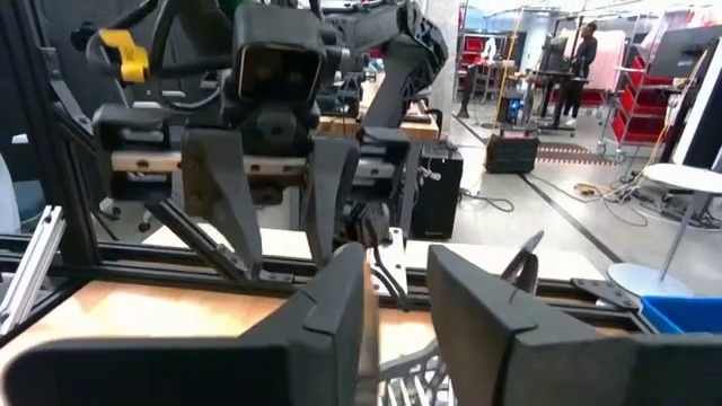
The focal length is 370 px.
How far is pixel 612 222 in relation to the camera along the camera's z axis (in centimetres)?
273.1

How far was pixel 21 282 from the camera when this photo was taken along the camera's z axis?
16.74 inches

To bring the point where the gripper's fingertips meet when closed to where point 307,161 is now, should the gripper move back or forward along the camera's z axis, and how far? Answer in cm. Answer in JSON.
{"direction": "forward", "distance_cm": 12.3}

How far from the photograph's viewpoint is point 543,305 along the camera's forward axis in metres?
0.068

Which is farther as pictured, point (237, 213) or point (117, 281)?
point (117, 281)

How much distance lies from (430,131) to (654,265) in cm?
168.4

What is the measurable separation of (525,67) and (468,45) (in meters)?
0.779

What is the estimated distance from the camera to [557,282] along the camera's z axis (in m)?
0.511

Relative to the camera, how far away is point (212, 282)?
499 millimetres

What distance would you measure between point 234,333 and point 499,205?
2824mm

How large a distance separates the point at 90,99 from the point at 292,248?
237.0cm

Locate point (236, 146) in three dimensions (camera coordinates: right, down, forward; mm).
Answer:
(-68, -30, 201)

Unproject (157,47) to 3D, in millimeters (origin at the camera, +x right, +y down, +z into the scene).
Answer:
(-120, -91, 215)

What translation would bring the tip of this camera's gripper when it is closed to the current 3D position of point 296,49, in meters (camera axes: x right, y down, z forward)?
(-0.045, -0.100, 0.086)

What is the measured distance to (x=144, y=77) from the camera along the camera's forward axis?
211 mm

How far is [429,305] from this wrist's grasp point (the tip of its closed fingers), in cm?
39.0

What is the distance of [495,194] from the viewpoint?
3.183 meters

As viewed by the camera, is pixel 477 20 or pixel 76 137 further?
pixel 477 20

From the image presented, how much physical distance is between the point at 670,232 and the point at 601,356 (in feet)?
11.149

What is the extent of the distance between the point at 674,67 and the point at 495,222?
2.158 meters

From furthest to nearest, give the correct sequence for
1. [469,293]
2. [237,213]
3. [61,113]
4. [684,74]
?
[684,74] > [61,113] > [237,213] > [469,293]

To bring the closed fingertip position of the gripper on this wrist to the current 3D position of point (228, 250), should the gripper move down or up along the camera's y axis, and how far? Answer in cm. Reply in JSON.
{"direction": "down", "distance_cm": 5.0}

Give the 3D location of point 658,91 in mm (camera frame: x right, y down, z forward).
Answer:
(2941, -1077, 3563)

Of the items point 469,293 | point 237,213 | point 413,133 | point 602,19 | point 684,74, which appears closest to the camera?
point 469,293

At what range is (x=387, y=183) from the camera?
0.271m

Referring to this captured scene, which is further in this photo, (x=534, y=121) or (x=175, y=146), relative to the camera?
(x=534, y=121)

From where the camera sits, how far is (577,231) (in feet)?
8.400
